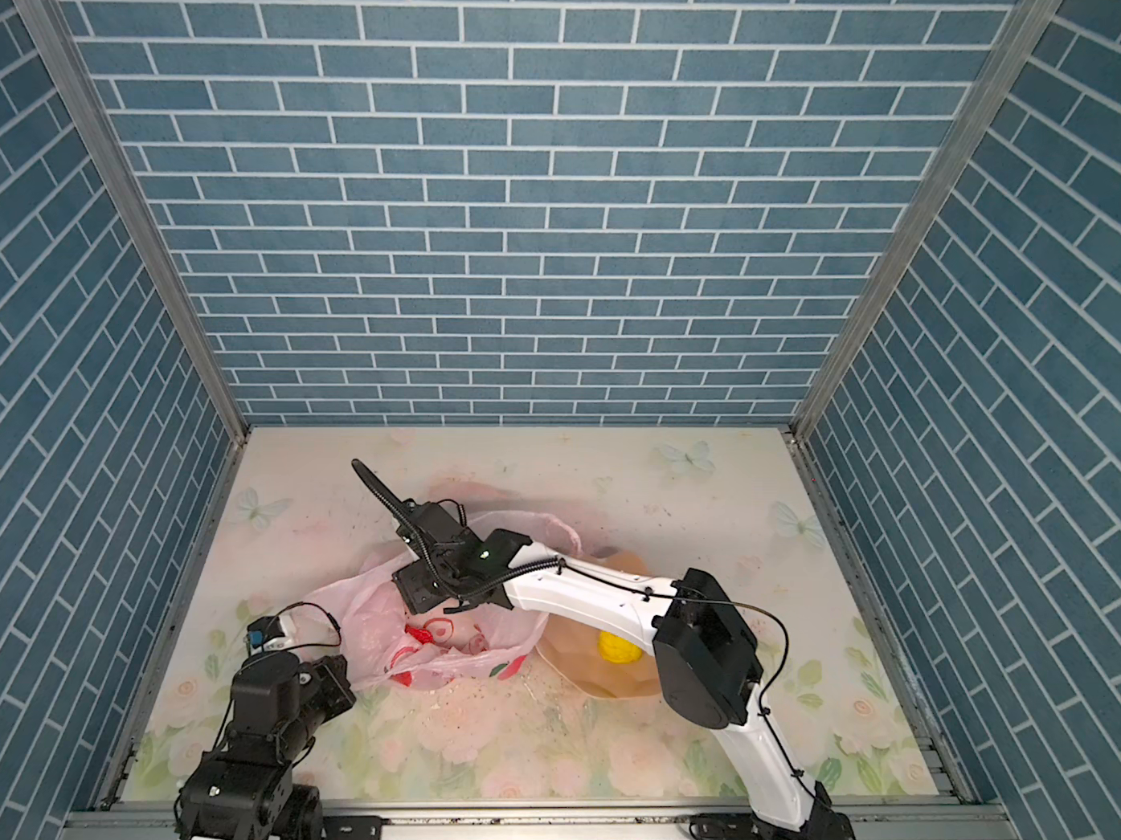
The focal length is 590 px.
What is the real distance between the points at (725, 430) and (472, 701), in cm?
76.7
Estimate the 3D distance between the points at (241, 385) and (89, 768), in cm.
70.0
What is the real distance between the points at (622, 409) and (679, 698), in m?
0.771
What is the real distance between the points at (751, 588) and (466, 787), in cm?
56.5
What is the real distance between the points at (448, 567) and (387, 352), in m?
0.563
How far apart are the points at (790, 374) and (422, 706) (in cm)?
93.1
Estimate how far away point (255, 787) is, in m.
0.544
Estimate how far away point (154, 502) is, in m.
0.969
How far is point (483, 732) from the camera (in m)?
0.848
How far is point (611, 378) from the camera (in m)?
1.175
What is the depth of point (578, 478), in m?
1.156
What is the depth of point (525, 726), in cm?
85.3
